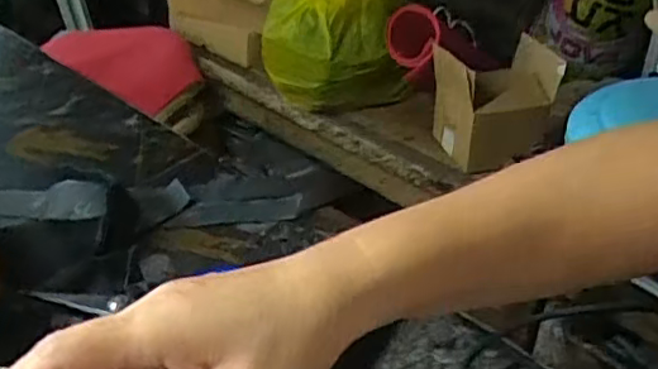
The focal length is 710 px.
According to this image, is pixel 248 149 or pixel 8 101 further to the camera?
pixel 248 149

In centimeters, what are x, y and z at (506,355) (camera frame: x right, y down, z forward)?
(11.0, 10.6, 44.5)

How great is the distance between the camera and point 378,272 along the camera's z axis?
0.290m

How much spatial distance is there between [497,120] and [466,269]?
75.1 cm

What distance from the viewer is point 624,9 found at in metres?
1.867

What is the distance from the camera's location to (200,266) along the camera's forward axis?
53.3 centimetres

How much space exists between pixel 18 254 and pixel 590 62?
5.932 ft

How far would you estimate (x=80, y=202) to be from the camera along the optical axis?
1.814 ft

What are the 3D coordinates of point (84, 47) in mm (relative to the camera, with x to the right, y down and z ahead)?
(-521, -293, 1512)

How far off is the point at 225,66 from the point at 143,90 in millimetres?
260

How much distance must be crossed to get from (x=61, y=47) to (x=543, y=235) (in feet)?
4.616

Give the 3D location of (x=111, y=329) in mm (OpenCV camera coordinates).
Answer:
(-76, 51, 255)

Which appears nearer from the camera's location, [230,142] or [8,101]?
[8,101]

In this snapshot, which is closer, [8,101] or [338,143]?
[8,101]

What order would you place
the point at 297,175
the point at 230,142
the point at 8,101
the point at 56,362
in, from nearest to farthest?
the point at 56,362 → the point at 8,101 → the point at 297,175 → the point at 230,142

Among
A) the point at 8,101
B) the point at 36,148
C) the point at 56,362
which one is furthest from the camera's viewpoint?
the point at 8,101

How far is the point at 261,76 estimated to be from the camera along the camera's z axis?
140.0 centimetres

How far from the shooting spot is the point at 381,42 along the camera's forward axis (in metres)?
1.163

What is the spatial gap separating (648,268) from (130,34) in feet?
4.230

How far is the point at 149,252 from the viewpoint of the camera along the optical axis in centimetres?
53.5

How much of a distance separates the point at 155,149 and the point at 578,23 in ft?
5.139

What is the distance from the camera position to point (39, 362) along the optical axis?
250 millimetres

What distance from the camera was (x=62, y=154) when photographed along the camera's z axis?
65.1cm
